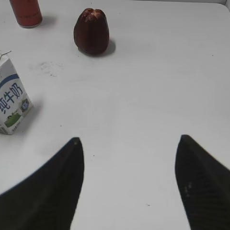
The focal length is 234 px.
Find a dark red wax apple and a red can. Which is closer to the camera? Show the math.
Dark red wax apple: pixel (91, 31), depth: about 39.4 cm
Red can: pixel (26, 10), depth: about 46.3 cm
Comparison: 39.4 < 46.3
Closer to the camera: dark red wax apple
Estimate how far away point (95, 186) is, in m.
0.29
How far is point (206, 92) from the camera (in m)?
0.38
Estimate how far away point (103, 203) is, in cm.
27.9
